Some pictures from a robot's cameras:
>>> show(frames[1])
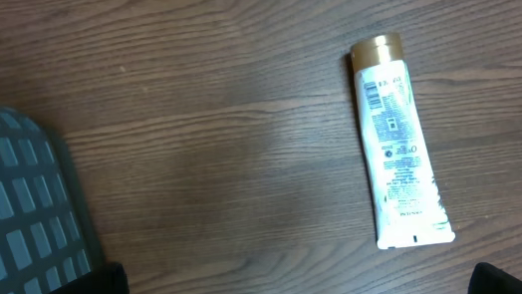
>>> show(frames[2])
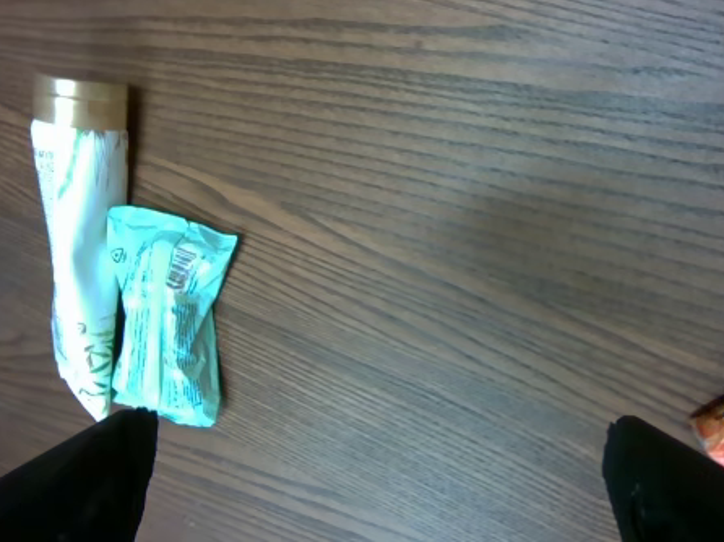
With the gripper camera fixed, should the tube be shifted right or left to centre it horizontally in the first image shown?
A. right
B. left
B
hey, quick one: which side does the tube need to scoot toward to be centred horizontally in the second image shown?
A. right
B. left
A
